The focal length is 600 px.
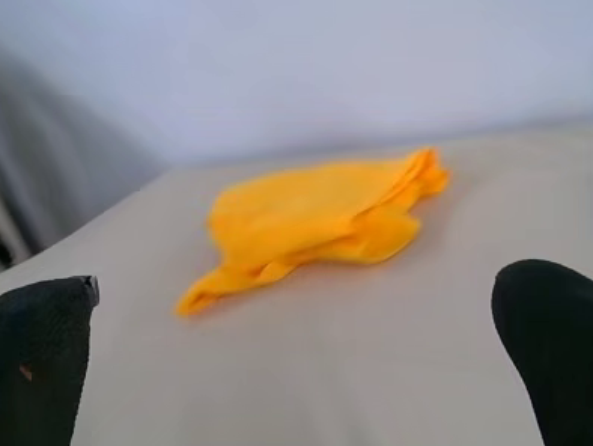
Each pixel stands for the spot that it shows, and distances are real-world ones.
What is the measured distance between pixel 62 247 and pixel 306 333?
19.06 inches

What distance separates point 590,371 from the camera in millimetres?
74

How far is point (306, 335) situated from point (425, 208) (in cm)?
18.7

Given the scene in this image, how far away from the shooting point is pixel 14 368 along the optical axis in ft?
0.22

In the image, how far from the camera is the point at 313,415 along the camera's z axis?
35.2 centimetres

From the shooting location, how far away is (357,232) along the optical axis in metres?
0.49

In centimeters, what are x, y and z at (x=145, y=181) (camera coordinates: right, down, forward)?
(-24.6, -6.7, 96.6)

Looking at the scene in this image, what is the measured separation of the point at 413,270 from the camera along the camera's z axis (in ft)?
1.50

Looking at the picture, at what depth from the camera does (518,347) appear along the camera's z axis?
9.5cm

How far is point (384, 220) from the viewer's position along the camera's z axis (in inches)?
19.26

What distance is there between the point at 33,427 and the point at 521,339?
0.07m

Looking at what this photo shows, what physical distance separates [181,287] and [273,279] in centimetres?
10.4

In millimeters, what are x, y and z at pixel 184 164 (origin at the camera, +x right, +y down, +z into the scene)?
(-171, -88, 911)

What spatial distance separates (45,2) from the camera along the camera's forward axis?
872mm

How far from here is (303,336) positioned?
1.395ft

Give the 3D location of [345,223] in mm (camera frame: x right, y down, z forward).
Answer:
(39, 1, 486)
